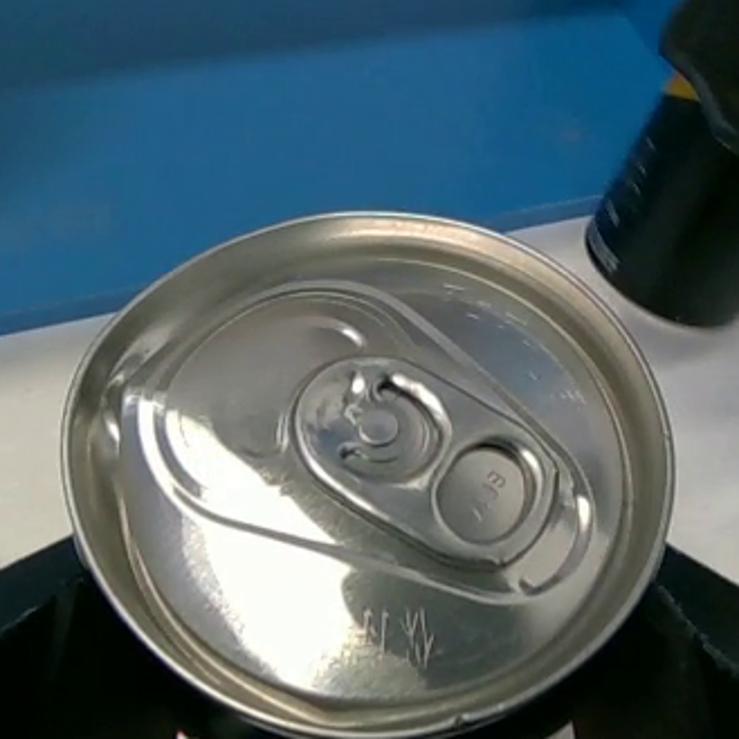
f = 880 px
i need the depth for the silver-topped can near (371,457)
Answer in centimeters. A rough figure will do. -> 8 cm
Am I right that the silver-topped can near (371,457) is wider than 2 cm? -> yes
